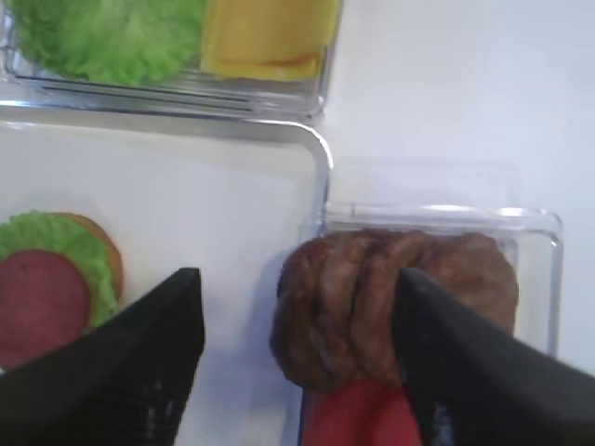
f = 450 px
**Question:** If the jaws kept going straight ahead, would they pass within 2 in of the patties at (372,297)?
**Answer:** No

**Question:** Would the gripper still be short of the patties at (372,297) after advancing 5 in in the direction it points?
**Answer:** No

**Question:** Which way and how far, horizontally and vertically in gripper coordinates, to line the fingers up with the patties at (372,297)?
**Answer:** 1.5 in right, 2.3 in down

